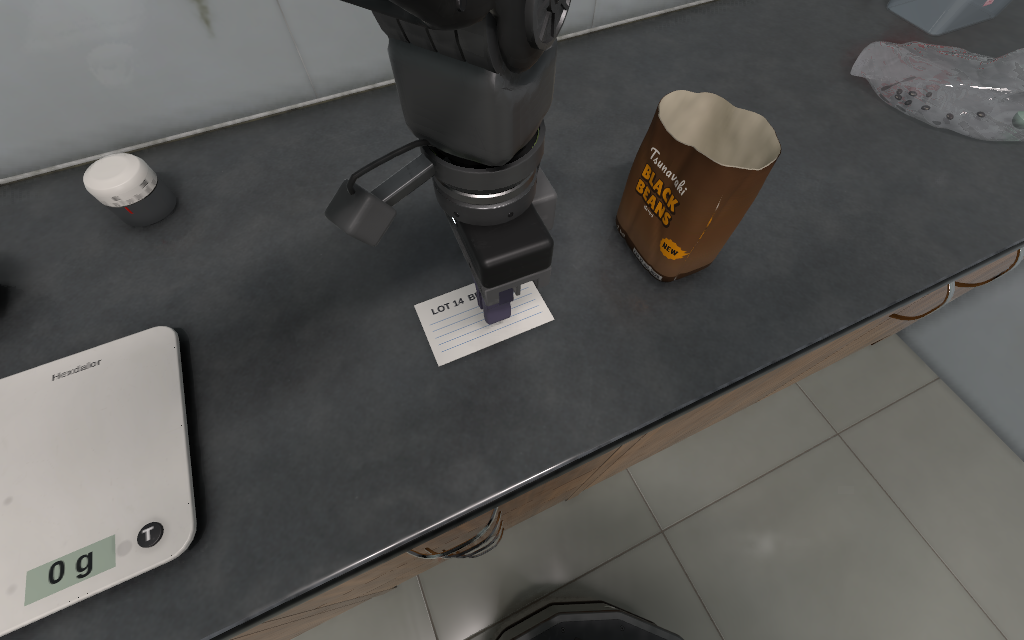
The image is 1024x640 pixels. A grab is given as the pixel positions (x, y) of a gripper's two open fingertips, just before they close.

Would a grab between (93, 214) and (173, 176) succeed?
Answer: Yes

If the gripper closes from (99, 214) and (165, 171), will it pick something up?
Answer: Yes

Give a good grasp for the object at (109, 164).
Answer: [[95, 211], [165, 171]]

